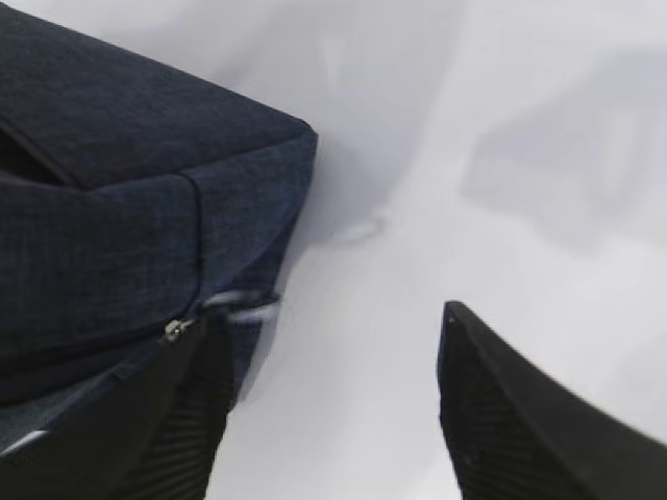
- Is the gap between the camera and point 176,40 smaller than 20 inches? Return a boolean.
- true
- Quick one: point 635,85 or point 245,64, which is farther out from the camera?
- point 245,64
- Find the distance between point 564,226 and the camera. A rough figure will do.
- 7 inches
- What's the depth to point 551,158? A rough figure will do.
- 8 inches
- Find the distance between point 573,310 and the camera. A rough figure will do.
- 7 inches
- What's the camera's distance to point 389,373? A rough figure will do.
- 8 inches
